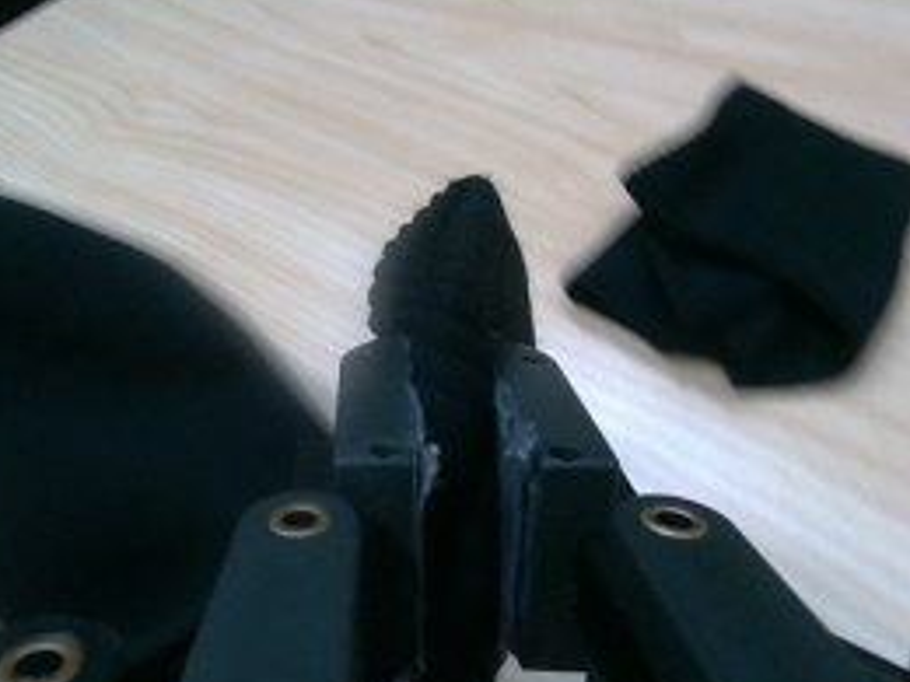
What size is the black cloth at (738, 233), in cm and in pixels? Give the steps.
Physical size ≈ 8.0 cm
Edge pixels: (628, 182), (888, 302)
Apparent size = √((888 − 628)² + (302 − 182)²) = 286 px
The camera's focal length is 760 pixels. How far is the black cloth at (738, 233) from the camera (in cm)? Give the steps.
Distance from the camera = focal length × physical size ÷ apparent size = 760 × 8.0 ÷ 286 = 21.3 cm
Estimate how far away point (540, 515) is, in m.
0.075
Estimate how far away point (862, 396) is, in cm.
20.8
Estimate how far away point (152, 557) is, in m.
0.207
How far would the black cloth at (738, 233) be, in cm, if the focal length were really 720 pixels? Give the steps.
Distance from the camera = focal length × physical size ÷ apparent size = 720 × 8.0 ÷ 286 = 20.1 cm
